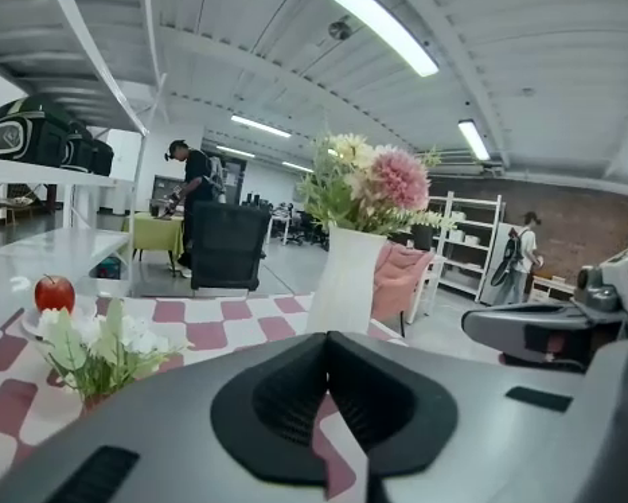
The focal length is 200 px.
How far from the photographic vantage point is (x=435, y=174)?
431.6 cm

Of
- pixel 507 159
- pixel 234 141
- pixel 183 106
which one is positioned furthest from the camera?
pixel 234 141

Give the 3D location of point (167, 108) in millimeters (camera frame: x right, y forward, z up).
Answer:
(-3174, 3193, 2968)

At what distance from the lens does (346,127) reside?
3618 mm

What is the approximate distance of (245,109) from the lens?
3425 mm

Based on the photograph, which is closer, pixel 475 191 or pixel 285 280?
pixel 285 280

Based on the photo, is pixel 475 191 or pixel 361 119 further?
pixel 475 191

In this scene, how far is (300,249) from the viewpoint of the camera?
5.141 m

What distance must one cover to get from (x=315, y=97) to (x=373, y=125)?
4.108ft

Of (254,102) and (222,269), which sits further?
(254,102)

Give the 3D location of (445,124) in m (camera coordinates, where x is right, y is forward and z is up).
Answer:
(2.144, 2.561, 2.056)

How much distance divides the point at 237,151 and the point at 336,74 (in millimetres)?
3520

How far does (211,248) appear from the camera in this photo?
1262mm

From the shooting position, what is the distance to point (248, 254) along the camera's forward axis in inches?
55.02

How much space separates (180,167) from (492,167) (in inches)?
270.69

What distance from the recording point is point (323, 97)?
8.354 ft

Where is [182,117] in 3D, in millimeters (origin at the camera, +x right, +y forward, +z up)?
(-3124, 3707, 3049)

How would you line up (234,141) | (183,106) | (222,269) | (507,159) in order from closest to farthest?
(222,269)
(507,159)
(183,106)
(234,141)

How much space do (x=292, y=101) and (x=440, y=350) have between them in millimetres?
4087

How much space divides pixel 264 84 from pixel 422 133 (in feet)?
9.513

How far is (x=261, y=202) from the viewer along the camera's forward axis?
553.4 cm

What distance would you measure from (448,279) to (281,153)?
209.84 inches

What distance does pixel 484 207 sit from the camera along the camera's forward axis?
3307 mm
